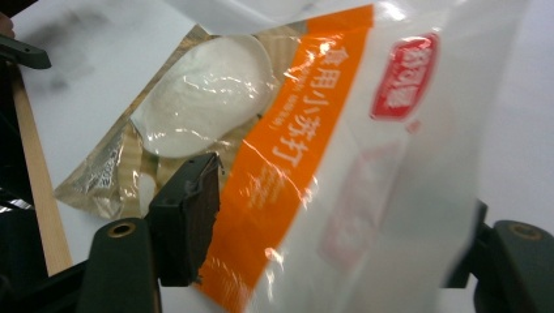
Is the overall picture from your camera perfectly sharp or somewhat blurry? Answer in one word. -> Blurry
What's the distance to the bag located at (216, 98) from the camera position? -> 18 cm or so.
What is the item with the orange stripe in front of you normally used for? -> It is normally used for holding and storing a product.
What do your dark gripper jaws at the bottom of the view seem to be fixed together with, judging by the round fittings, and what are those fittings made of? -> The round fittings look like metal fasteners or inserts.
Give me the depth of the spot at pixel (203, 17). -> Approximately 26 cm.
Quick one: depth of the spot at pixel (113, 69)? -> 26 cm or so.
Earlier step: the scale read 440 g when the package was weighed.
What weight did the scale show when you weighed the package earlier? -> The scale showed 440 g.
